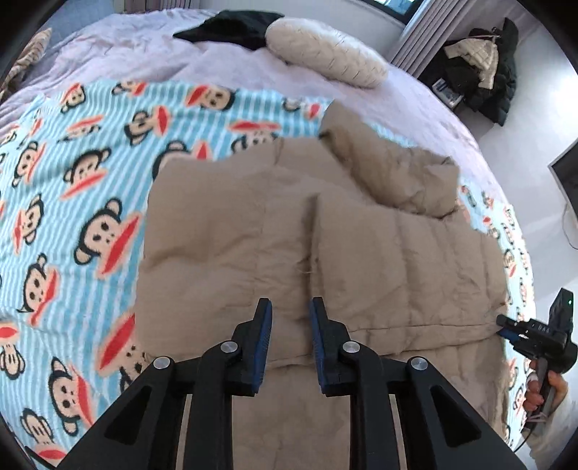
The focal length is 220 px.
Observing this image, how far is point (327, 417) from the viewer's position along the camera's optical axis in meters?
0.137

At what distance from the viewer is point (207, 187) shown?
0.168 m

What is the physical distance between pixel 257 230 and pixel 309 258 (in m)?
0.047

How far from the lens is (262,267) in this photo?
0.169 m

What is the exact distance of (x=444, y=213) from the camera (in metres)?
0.271

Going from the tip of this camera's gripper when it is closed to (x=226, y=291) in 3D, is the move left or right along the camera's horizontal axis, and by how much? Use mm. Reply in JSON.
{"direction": "left", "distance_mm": 47}

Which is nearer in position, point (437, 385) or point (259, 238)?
point (437, 385)

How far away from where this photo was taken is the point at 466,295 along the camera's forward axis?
210 millimetres

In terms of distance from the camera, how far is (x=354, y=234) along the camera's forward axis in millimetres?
196

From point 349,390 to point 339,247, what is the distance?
13.7cm

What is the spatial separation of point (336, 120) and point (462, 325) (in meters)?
0.290

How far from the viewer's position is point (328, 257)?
186 millimetres

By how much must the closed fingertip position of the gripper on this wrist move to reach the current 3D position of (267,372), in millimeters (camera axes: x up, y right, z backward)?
(-57, -17, -14)

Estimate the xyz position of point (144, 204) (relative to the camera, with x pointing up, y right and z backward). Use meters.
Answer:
(0.045, -0.152, -0.193)

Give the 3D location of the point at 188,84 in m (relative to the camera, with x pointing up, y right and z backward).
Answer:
(0.252, -0.158, -0.250)

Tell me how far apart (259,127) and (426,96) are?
956 millimetres

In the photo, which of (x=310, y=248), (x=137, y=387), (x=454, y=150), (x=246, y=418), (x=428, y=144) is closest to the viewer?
(x=137, y=387)

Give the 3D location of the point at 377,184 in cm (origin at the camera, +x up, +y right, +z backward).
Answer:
(7.2, 9.8, -23.5)

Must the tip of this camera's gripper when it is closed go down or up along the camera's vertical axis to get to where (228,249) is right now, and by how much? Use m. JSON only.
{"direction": "up", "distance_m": 0.033}

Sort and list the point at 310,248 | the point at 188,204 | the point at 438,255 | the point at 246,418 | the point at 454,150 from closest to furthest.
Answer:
the point at 246,418 → the point at 188,204 → the point at 310,248 → the point at 438,255 → the point at 454,150

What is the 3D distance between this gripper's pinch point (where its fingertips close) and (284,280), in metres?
0.041

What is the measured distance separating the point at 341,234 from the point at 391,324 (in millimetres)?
93

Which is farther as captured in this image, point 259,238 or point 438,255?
point 438,255

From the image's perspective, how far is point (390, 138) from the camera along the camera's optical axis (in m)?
0.373

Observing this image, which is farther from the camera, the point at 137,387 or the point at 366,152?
the point at 366,152

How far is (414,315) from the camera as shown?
0.181 metres

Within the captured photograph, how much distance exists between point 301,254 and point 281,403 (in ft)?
0.389
